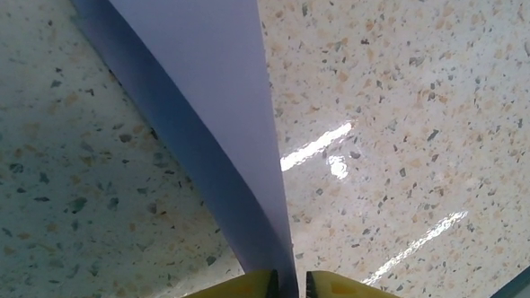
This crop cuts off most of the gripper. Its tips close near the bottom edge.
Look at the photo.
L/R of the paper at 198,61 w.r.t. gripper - Left
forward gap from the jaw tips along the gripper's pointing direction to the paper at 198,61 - 0.019 metres
